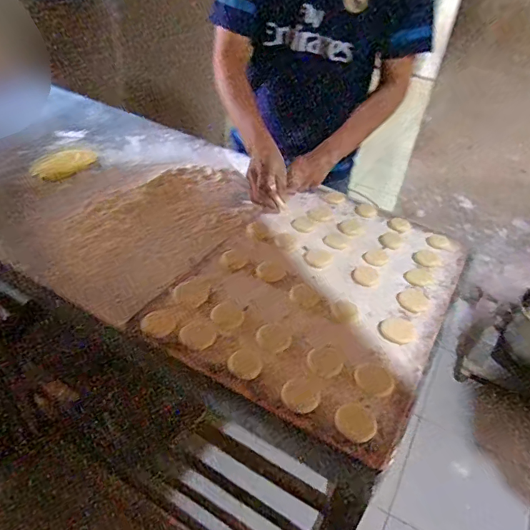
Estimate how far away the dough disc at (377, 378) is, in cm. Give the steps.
Edge pixels: (354, 380), (394, 380)
Real size ≈ 5.8 cm
Apparent size = 394 - 354 = 40 px
Focal length ≈ 450 px
Distance from the camera = focal length * real size / apparent size = 450 * 5.8 / 40 = 65.2 cm
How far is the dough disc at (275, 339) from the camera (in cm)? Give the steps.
Edge pixels: (255, 338), (291, 338)
Real size ≈ 5.7 cm
Apparent size = 291 - 255 = 36 px
Distance from the camera = focal length * real size / apparent size = 450 * 5.7 / 36 = 71.2 cm
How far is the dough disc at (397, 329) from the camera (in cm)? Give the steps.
Edge pixels: (378, 330), (415, 330)
Real size ≈ 6.1 cm
Apparent size = 415 - 378 = 37 px
Distance from the camera = focal length * real size / apparent size = 450 * 6.1 / 37 = 74.2 cm
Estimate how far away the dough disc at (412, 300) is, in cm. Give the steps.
Edge pixels: (396, 299), (428, 300)
Real size ≈ 5.7 cm
Apparent size = sqrt((428 - 396)^2 + (300 - 299)^2) = 32 px
Distance from the camera = focal length * real size / apparent size = 450 * 5.7 / 32 = 80.2 cm
